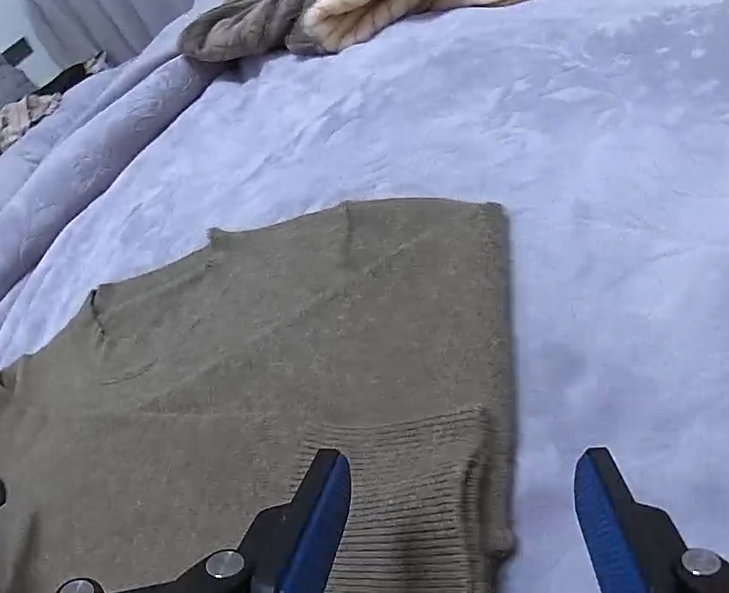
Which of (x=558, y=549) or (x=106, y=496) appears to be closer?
(x=558, y=549)

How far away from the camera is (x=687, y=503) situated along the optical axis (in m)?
0.13

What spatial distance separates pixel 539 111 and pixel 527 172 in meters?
0.05

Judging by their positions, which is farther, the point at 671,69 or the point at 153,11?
the point at 153,11

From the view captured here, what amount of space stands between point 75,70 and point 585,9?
62.55 inches

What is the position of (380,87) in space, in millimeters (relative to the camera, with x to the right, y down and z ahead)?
(7, -149, 356)

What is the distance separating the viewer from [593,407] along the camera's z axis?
0.538ft

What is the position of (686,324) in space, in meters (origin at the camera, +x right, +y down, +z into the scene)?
(0.116, 0.009, 0.165)

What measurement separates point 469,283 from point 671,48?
21.6cm

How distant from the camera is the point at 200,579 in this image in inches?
2.86

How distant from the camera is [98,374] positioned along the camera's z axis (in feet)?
1.07

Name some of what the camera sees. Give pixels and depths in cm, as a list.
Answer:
- ribbed cuff (414,550): 14.7 cm

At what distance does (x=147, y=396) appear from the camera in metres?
0.28

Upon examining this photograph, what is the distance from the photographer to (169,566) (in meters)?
0.20

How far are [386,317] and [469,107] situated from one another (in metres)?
0.15

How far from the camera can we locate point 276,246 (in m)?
0.30

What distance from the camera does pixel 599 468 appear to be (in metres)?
0.10

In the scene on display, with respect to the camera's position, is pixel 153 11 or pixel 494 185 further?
pixel 153 11
